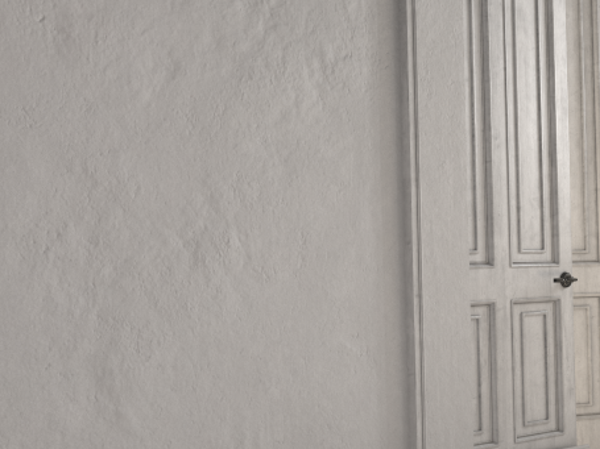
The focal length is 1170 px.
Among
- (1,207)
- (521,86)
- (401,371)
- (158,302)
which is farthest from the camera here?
(521,86)

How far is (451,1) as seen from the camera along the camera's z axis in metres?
5.42

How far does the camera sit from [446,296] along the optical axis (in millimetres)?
5311

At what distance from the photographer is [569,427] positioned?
584cm

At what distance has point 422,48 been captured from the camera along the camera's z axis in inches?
208

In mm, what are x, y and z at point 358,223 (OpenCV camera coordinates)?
(250, -5, 5006)

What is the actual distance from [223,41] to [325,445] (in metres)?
1.69

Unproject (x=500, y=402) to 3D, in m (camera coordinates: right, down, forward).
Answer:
(0.96, 0.85, 5.53)

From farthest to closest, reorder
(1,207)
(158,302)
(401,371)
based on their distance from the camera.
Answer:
(401,371), (158,302), (1,207)

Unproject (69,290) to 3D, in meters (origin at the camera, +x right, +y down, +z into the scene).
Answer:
(-0.80, 0.23, 4.18)

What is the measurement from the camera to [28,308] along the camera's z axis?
161 inches

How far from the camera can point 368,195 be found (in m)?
5.05

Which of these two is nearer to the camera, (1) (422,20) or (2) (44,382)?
(2) (44,382)

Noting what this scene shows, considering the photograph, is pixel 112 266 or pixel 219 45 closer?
pixel 112 266

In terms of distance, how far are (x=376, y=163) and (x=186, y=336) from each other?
1196 millimetres

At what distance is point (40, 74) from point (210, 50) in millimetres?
714

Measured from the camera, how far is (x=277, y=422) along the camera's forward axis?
4699mm

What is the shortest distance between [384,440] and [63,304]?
63.3 inches

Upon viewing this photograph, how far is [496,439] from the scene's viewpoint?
5.51m

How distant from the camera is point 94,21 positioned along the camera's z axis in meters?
4.29

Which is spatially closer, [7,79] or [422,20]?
[7,79]

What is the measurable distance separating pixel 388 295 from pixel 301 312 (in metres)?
0.48

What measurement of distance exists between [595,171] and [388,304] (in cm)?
197
